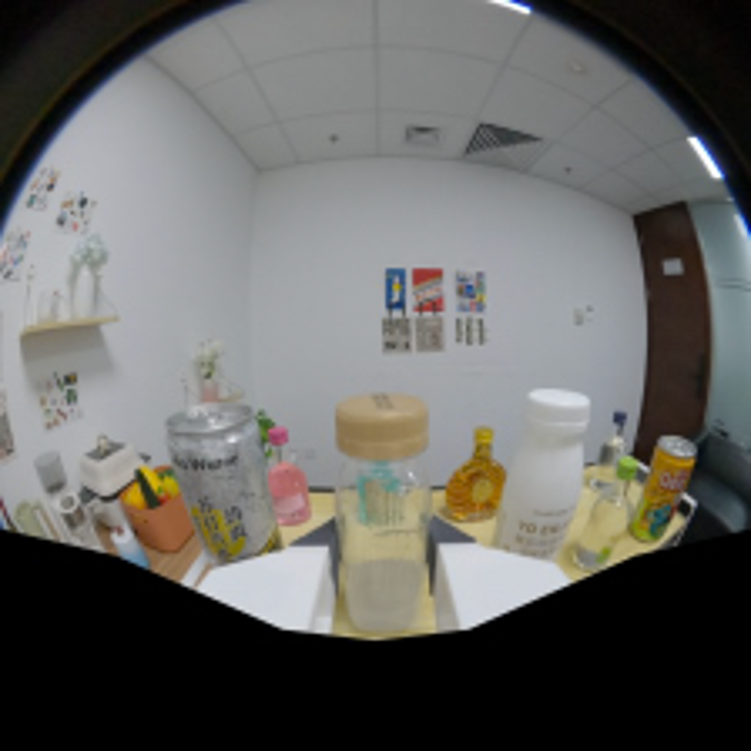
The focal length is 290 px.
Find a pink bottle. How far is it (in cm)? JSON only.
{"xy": [286, 484], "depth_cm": 25.0}
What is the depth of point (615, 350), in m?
1.934
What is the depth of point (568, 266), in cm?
183.2
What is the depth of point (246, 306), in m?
1.855
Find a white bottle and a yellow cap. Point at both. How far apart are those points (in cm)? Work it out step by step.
White bottle: pixel (544, 487), depth ≈ 13.0 cm
Yellow cap: pixel (370, 427), depth ≈ 8.7 cm
Offset in the image plane ≈ 10.2 cm
Depth offset = 13.0 − 8.7 = 4.3 cm
Total distance = √(offset in the image plane² + depth offset²) = √(10.2² + 4.3²) = 11.1 cm
